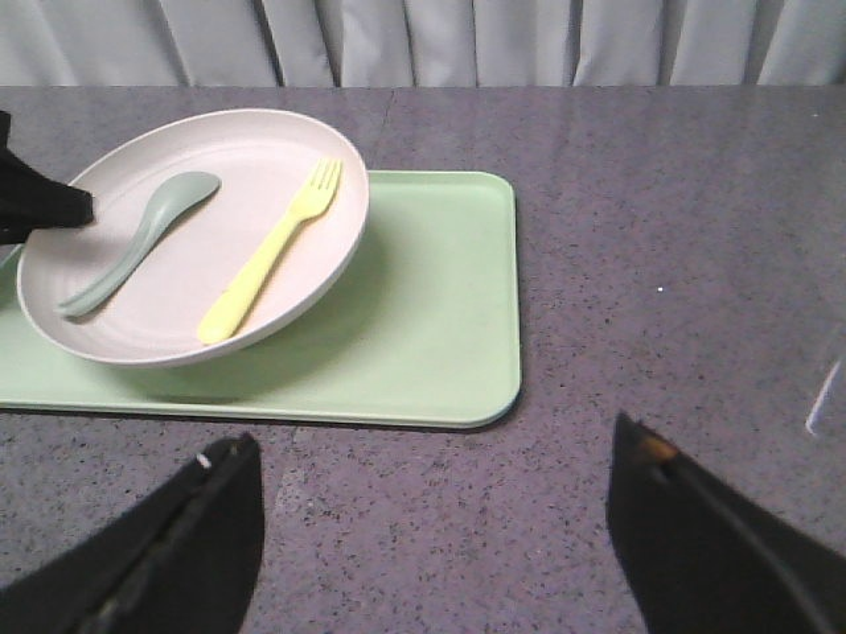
Input: For alignment with the plate seen at <198, 231>, is a left correction of the hand required? Answer yes or no.
Output: yes
Input: How far past the fingertips, in the pointing direction, is the plate seen at <198, 231>?
Output: The forward offset of the plate seen at <198, 231> from the gripper's fingertips along the gripper's axis is 37.0 cm.
Input: How far ahead of your fingertips is the tray seen at <424, 330>, counting only the way the gripper faces?
Output: Depth-wise, along the approach, the tray seen at <424, 330> lies in front of the fingers by 29.5 cm.
